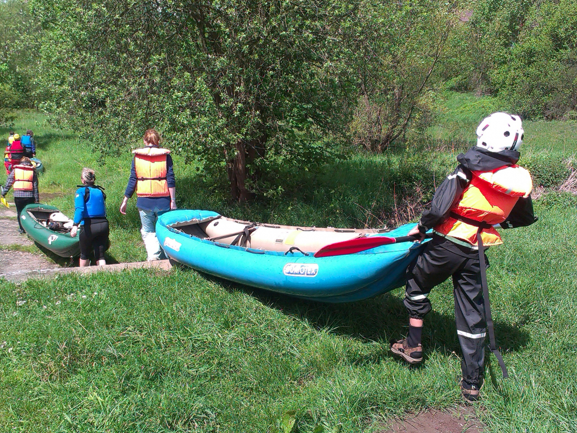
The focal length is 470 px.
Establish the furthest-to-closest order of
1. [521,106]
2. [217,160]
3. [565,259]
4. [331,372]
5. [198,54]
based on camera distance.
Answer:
[521,106]
[217,160]
[198,54]
[565,259]
[331,372]

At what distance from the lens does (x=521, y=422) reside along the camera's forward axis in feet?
9.80

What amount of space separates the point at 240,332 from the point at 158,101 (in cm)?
402

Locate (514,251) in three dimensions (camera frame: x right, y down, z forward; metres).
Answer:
(2.75, 0.43, 5.79)

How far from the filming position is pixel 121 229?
8.43 meters

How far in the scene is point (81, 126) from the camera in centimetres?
743

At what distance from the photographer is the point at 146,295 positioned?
4.56m

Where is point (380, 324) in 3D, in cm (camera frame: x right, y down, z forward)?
(85, 100, 435)

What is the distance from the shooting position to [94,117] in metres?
7.16

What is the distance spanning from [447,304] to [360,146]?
9.46 meters

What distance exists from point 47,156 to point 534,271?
51.3 ft

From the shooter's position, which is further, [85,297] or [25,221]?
[25,221]

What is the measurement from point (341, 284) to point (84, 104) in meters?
5.51

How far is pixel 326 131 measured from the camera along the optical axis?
8.66 meters

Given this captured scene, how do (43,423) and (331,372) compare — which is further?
(331,372)

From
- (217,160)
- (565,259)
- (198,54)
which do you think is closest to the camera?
(565,259)

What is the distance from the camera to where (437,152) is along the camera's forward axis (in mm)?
11708

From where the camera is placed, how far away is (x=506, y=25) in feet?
122

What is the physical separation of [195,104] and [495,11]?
44268mm

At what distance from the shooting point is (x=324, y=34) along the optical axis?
689cm

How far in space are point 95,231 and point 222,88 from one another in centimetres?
287

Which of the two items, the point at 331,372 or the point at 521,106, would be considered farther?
the point at 521,106

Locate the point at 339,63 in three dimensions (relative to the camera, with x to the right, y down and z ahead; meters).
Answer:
(0.75, -2.27, 6.93)
